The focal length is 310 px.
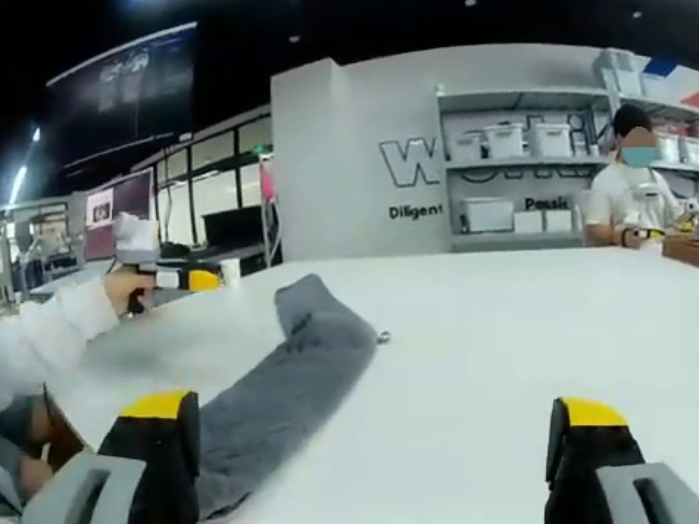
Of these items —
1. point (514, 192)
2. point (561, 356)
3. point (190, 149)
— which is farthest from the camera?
point (190, 149)

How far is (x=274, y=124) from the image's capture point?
3.033 m

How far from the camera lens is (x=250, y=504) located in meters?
0.168

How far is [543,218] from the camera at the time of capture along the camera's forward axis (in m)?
2.120

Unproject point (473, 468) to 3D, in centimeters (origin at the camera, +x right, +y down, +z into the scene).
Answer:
(9.0, 15.6, 18.3)

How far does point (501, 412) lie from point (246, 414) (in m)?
0.237

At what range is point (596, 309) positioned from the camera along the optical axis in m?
0.412

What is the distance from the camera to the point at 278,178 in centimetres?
313.4

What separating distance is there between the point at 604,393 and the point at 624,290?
0.417m

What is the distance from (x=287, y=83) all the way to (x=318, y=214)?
1489mm

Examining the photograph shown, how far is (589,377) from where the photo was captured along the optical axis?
9.74 inches

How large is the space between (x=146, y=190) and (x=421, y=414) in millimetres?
784

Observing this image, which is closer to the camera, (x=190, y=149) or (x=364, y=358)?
(x=364, y=358)

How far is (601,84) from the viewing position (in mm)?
1758

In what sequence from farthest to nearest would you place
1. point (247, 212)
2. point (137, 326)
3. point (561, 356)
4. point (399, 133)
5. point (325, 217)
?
1. point (247, 212)
2. point (325, 217)
3. point (399, 133)
4. point (137, 326)
5. point (561, 356)

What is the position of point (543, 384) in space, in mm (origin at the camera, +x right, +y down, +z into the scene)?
(203, 131, 264)

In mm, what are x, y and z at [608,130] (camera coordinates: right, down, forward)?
(2426, -1247, 1977)

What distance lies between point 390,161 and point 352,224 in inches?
28.67

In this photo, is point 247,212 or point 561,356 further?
point 247,212

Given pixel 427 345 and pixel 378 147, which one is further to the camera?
pixel 378 147

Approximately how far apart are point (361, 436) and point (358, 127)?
9.942 ft

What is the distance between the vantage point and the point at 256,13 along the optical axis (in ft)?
6.499

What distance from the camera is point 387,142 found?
282.0 cm
